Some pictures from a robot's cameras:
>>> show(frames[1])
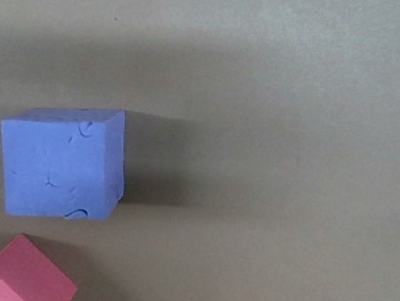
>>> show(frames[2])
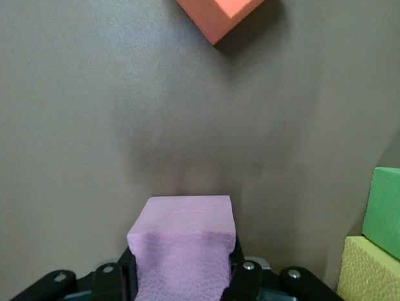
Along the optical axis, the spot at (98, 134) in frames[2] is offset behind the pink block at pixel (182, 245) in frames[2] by 6 cm.
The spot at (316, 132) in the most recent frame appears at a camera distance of 19 cm.
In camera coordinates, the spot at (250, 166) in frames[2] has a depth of 19 cm.
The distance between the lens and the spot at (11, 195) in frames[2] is 18 cm.
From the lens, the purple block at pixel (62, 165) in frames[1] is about 30 cm away.
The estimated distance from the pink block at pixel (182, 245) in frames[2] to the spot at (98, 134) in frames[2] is 10 cm.
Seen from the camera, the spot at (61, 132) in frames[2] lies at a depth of 18 cm.
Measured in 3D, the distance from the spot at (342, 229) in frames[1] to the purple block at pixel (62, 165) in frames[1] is 20 cm.
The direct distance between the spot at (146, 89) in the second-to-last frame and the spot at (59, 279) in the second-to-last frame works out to 15 cm.
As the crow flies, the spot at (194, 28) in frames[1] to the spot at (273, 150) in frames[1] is 10 cm.
